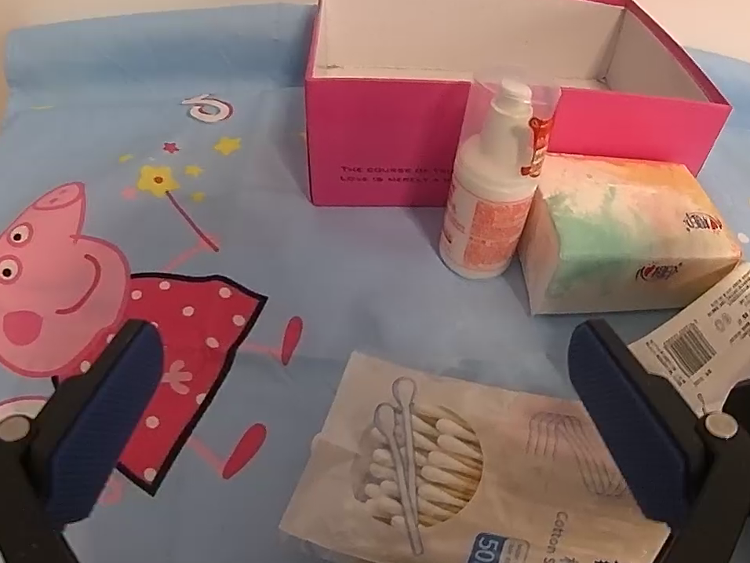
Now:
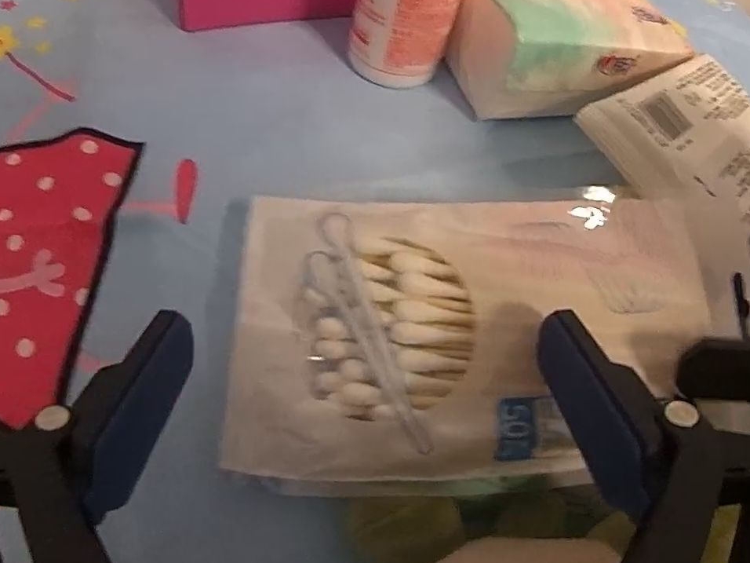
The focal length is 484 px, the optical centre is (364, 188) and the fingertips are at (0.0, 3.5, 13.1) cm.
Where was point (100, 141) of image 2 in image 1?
[233, 289]
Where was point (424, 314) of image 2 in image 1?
[447, 463]
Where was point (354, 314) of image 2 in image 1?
[399, 451]
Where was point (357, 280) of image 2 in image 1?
[407, 430]
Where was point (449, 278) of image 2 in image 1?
[473, 443]
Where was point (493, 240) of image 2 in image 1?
[514, 422]
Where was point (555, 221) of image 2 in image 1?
[566, 414]
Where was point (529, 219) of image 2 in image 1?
[547, 410]
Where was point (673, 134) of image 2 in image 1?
[694, 368]
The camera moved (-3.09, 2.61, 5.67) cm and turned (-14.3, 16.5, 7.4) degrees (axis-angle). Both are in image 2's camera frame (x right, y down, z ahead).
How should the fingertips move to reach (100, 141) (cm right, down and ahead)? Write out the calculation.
Same point in image 1: (233, 289)
Lens distortion: too large to triangulate
Depth by eye ≈ 17.4 cm
Right of the camera ≈ -10.7 cm
Down from the camera ≈ -1.9 cm
Offset = (right, down, depth) - fingertips = (-10.7, -1.9, 17.4) - (0.0, 3.5, 13.1) = (-10.7, -5.4, 4.3) cm
If I closed now, would that point be between the fingertips? no
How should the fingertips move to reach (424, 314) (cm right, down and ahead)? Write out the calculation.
Same point in image 1: (447, 463)
Lens distortion: too large to triangulate
Depth by eye ≈ 11.7 cm
Right of the camera = (x - centre x) × depth / focal length = (424 - 364) × 11.7 / 484 = 1.5 cm
Down from the camera = (y - centre y) × depth / focal length = (314 - 188) × 11.7 / 484 = 3.0 cm
Offset = (right, down, depth) - fingertips = (1.5, 3.0, 11.7) - (0.0, 3.5, 13.1) = (1.5, -0.5, -1.4) cm
If I closed now, would that point be between the fingertips? yes
